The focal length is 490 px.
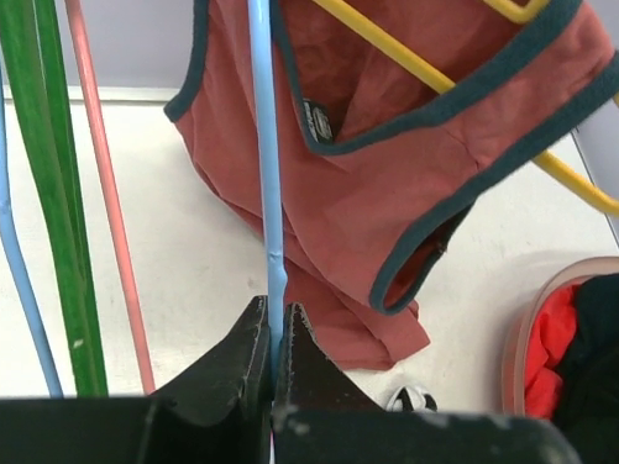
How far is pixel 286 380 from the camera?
0.09 metres

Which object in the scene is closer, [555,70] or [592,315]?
[555,70]

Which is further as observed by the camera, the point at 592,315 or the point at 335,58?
the point at 592,315

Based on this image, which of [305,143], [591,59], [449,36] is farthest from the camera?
[305,143]

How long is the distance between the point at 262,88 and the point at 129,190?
20.92 inches

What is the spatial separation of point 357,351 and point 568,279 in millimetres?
290

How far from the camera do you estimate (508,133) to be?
0.993 ft

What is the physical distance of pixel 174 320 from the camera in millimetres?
552

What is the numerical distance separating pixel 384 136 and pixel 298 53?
0.09m

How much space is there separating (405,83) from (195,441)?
0.33 m

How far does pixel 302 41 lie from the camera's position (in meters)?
0.37

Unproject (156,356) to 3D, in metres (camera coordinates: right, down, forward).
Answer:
(-0.171, 0.138, 0.530)

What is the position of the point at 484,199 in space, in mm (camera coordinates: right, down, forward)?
(272, -50, 763)

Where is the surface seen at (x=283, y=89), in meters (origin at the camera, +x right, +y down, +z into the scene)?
(-0.020, -0.110, 0.381)

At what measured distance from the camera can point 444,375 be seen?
24.55 inches

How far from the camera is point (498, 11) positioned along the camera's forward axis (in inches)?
10.96

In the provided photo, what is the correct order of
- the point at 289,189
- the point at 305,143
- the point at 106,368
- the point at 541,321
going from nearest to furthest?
1. the point at 305,143
2. the point at 289,189
3. the point at 106,368
4. the point at 541,321

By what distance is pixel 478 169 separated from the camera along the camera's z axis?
327mm

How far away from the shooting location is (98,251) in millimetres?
557

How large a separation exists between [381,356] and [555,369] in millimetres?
222

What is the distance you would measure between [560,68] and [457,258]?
1.510 ft

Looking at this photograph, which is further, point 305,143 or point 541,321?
point 541,321

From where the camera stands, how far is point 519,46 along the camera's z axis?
10.53 inches
